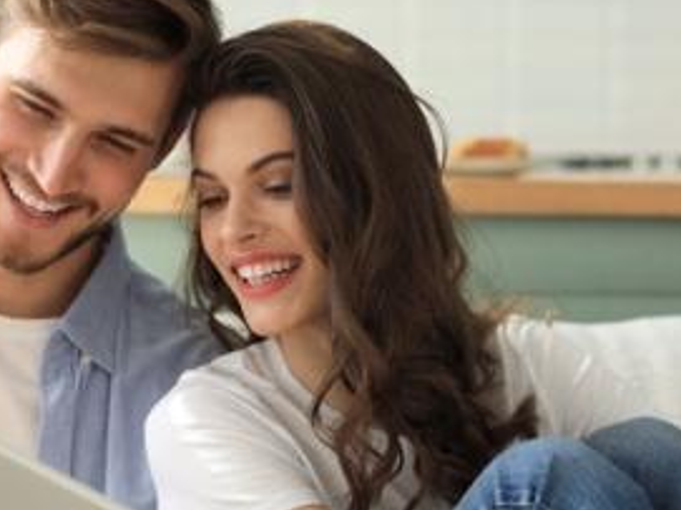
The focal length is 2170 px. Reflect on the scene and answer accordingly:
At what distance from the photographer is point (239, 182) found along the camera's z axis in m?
1.89

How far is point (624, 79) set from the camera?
566 cm

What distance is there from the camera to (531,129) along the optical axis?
5.66 m

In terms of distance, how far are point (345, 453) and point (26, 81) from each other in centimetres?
43

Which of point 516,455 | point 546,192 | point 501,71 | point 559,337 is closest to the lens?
point 516,455

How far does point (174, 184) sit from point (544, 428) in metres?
1.31

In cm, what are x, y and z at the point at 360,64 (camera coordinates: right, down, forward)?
(2, -17, 193)

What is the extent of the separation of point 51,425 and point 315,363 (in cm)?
25

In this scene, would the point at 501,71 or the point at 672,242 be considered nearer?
the point at 672,242

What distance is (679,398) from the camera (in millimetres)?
2223

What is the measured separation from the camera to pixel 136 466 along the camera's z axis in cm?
201

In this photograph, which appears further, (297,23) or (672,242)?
(672,242)

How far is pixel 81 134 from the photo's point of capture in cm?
191

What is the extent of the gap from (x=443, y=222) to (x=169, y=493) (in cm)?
38

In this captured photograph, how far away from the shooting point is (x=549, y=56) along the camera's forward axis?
18.5 feet

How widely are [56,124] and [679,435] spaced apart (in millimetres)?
609

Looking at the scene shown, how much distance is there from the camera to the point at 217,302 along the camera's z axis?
6.82 ft

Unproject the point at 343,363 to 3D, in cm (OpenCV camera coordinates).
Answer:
(0, 10, 192)

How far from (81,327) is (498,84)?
12.2ft

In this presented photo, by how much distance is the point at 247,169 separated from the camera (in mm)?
1890

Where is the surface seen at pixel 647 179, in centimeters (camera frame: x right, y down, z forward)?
(48, -12, 343)

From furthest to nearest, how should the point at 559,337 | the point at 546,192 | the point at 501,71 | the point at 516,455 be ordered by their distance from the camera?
the point at 501,71 → the point at 546,192 → the point at 559,337 → the point at 516,455
